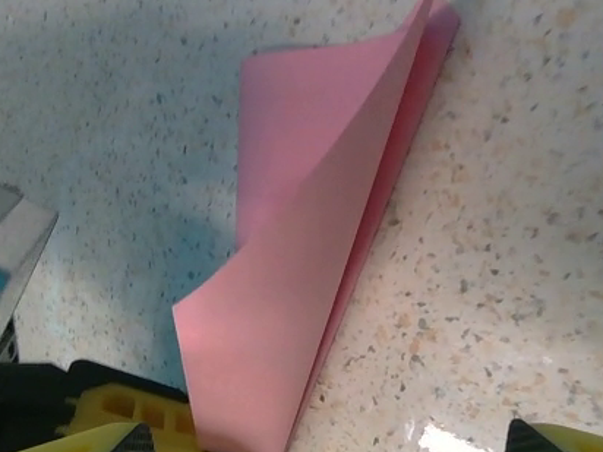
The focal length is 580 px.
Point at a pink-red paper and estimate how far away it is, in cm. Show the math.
Position in the image: (328, 116)
Endpoints: (197, 433), (351, 44)
Span in pixels = √((351 − 197)² + (433 − 44)²) = 418 px
Real span ≈ 12.1 cm
Distance = focal length × real span / span in pixels = 580 × 12.1 / 418 = 16.8 cm
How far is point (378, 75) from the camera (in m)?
0.155
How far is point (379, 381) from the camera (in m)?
0.158
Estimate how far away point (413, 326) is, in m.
0.150
